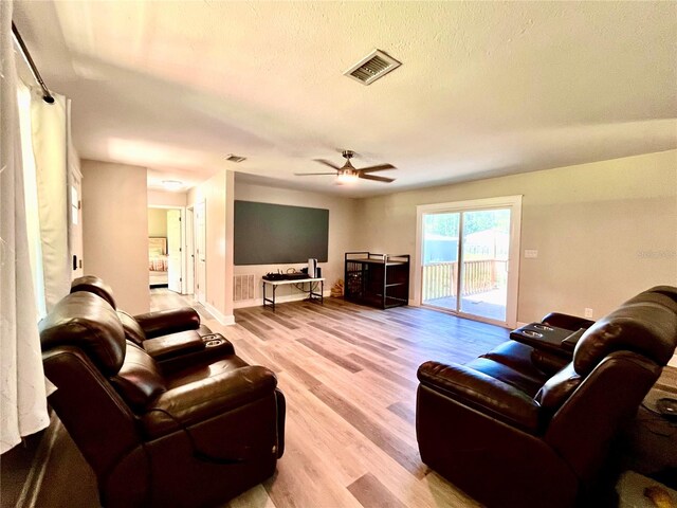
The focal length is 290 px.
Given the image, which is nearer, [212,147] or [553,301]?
[212,147]

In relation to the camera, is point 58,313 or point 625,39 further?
point 625,39

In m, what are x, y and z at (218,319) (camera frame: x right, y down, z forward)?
(-1.94, 1.05, 4.66)

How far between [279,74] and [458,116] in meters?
1.49

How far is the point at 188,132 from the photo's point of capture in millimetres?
2824

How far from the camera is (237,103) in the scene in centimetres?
220

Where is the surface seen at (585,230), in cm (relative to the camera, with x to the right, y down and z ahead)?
(322, -31, 375)

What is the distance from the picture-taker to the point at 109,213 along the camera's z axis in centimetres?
413

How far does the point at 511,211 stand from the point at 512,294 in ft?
4.22

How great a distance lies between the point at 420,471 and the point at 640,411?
1.36 m

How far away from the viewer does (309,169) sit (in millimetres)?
4289

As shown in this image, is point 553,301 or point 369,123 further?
point 553,301

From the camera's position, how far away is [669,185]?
3156mm

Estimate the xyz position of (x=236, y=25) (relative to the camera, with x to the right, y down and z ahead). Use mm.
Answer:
(-500, -1116, 1412)

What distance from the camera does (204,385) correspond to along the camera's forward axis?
1315 mm

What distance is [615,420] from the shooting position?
1.07m

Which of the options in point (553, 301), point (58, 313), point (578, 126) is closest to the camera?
point (58, 313)

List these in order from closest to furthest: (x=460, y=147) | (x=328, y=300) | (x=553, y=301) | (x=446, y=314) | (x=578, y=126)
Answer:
(x=578, y=126), (x=460, y=147), (x=553, y=301), (x=446, y=314), (x=328, y=300)

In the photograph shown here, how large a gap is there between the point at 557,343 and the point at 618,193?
9.43ft

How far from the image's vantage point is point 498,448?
1301mm

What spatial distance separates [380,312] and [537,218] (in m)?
2.87

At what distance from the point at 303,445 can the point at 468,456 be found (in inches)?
38.7

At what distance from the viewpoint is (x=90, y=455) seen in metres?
1.08
